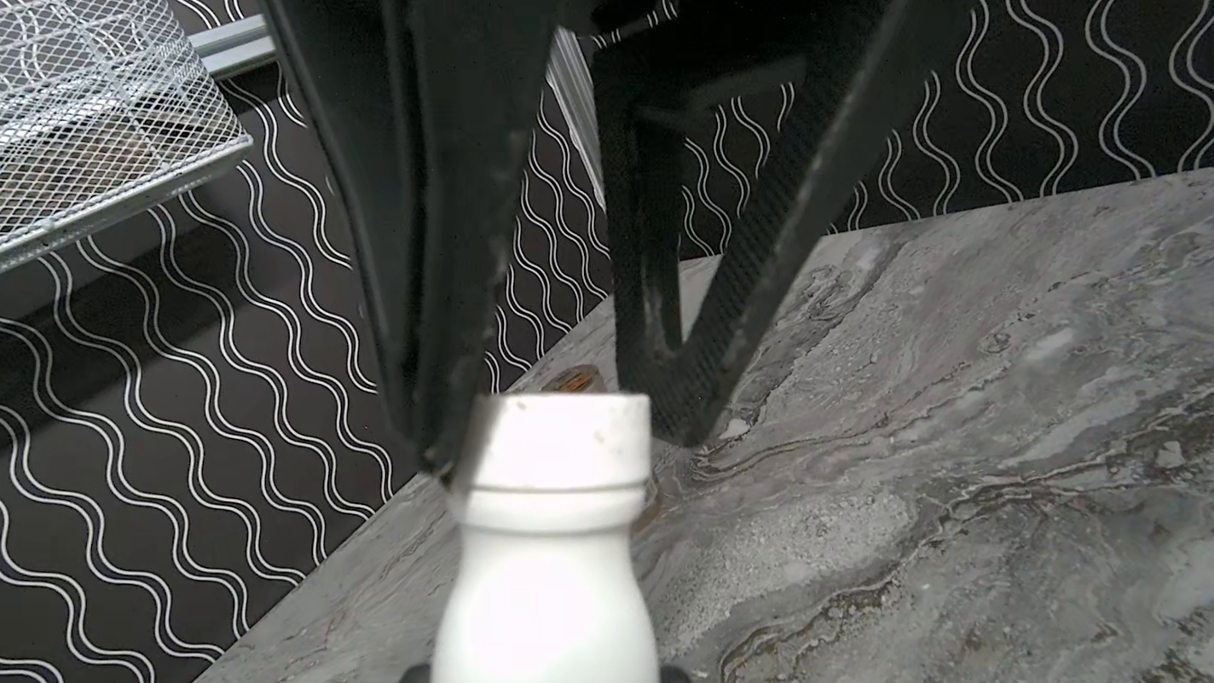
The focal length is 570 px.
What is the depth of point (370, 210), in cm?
7.2
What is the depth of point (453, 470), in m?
0.08
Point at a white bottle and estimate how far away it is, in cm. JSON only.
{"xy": [546, 651], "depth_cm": 7.2}
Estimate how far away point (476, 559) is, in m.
0.08
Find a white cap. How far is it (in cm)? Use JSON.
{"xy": [541, 442], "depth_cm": 7.3}
